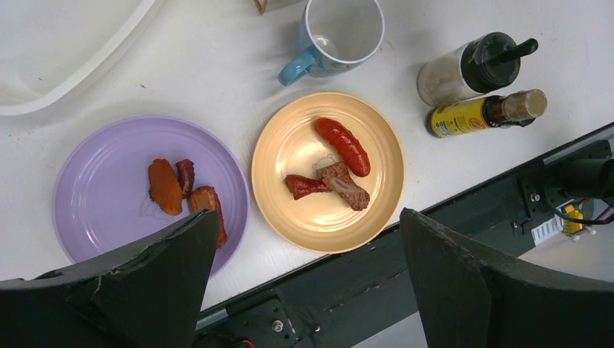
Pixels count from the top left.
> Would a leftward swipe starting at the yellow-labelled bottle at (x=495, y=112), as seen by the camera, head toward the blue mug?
yes
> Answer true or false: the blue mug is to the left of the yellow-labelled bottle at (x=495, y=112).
true
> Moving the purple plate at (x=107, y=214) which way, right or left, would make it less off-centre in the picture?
right
